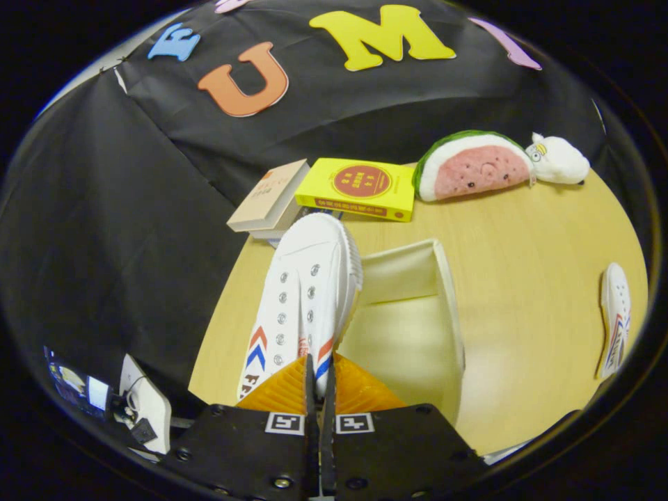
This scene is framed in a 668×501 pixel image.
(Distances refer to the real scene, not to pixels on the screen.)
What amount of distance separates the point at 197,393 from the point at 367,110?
0.98 meters

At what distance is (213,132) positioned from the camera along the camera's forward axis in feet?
2.17

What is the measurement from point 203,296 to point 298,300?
92.2 cm

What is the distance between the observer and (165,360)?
671 millimetres

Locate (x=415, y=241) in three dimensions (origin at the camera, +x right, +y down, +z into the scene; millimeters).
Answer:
(159, -22, 421)

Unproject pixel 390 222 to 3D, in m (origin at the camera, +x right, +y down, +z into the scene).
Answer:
(0.125, -0.073, 0.489)

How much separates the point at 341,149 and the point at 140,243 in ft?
2.79

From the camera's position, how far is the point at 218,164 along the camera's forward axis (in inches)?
31.26

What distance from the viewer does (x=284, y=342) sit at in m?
0.14

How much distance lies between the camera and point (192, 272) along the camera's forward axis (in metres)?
0.82

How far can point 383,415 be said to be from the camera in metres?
0.06

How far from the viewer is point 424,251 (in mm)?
218

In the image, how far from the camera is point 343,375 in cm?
10.6

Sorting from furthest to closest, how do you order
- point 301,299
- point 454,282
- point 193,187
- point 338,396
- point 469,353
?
point 193,187 → point 454,282 → point 469,353 → point 301,299 → point 338,396

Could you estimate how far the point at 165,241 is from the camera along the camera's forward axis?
0.71 meters

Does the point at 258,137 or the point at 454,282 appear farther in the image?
the point at 258,137

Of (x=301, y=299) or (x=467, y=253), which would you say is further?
(x=467, y=253)

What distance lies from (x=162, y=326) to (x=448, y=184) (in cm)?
113.8

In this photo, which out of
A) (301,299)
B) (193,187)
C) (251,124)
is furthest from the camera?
(193,187)

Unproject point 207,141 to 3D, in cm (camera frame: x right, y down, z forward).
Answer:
(-50.9, -51.2, 69.7)

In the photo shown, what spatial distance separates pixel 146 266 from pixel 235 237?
461 mm

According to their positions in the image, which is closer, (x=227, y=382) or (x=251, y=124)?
(x=227, y=382)

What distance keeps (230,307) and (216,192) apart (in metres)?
0.67
